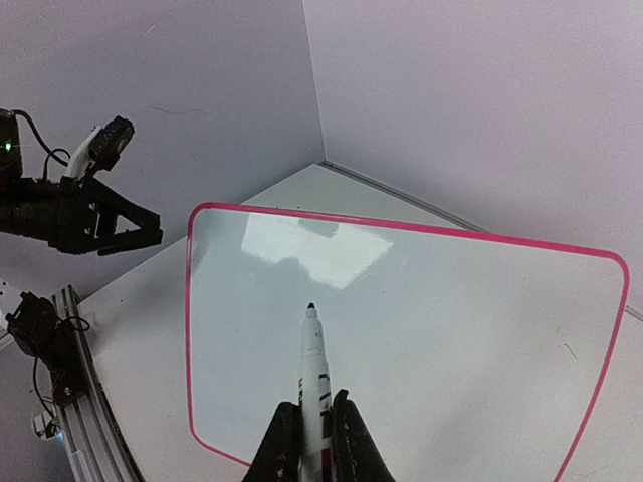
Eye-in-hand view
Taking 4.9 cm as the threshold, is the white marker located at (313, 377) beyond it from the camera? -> Yes.
